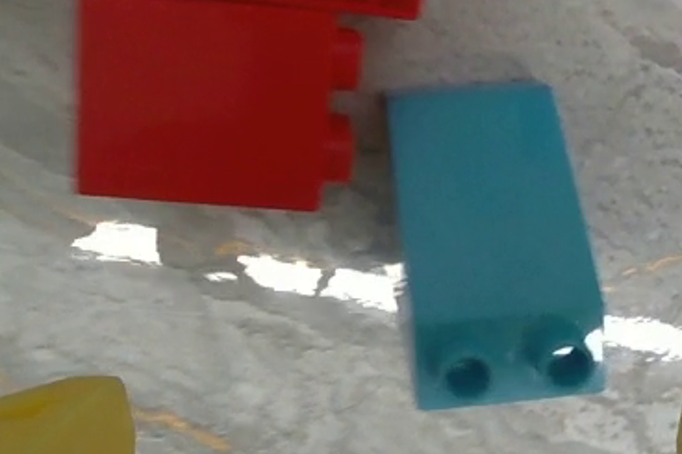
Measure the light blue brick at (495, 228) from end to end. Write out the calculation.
Physical span ≈ 5.7 cm
Edge pixels: (481, 86), (513, 401)
Apparent span = √((513 - 481)² + (401 - 86)²) = 317 px
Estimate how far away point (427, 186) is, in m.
0.13
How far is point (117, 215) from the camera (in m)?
0.14
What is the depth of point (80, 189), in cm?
11.2
